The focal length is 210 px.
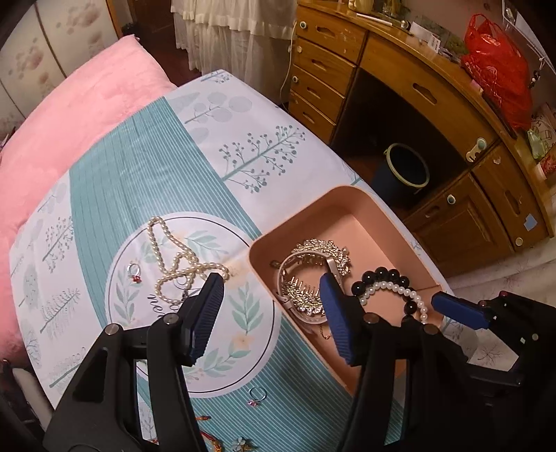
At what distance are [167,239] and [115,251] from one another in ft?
0.256

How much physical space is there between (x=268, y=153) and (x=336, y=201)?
0.356 feet

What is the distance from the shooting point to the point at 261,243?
0.175 metres

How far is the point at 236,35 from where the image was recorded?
2.596ft

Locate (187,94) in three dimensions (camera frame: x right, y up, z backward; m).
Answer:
(-0.152, 0.222, -0.314)

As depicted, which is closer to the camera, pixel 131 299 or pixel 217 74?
pixel 131 299

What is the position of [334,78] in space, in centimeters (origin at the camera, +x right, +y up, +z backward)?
(24.3, 55.4, -69.5)

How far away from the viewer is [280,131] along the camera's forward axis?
27.7 cm

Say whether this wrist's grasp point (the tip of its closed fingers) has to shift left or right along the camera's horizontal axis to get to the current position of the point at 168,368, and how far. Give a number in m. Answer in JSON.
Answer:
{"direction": "left", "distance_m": 0.033}

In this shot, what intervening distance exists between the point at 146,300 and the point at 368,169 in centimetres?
116.1

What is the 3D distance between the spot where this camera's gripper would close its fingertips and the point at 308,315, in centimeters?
8.2

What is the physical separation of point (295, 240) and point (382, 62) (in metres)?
0.670

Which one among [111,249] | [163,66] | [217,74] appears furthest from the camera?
[163,66]

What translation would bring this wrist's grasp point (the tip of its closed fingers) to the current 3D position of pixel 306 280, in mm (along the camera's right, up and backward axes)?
(33, -26, -72)

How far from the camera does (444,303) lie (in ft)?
0.400

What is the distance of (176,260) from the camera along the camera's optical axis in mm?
206

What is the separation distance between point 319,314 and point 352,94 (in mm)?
817

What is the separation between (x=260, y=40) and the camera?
725 millimetres

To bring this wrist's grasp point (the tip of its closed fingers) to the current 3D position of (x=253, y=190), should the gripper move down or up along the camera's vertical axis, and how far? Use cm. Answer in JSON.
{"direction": "up", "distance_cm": 6.6}

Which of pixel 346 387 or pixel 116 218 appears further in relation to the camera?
pixel 116 218

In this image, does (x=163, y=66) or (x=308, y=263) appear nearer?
(x=308, y=263)

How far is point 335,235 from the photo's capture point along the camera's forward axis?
221 mm

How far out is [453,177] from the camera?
532 mm

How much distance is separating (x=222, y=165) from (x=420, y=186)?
2.863 ft

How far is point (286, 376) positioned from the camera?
0.167m

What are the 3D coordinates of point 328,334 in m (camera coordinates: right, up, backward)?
(0.054, -0.113, -0.182)

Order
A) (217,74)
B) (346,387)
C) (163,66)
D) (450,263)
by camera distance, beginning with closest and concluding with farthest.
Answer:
(346,387) → (217,74) → (450,263) → (163,66)
